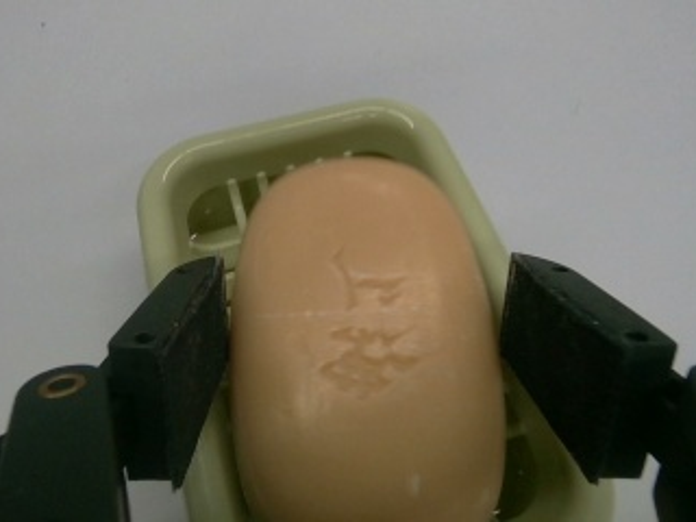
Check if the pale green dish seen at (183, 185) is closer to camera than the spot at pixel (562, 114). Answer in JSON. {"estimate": true}
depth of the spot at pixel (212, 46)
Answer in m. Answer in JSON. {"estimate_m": 0.182}
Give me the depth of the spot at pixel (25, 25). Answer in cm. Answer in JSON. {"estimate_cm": 18.1}
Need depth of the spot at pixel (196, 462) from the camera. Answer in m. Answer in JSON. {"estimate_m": 0.089}
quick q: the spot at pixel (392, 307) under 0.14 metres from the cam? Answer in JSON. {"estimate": true}
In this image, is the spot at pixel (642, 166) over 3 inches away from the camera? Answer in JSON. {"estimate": true}
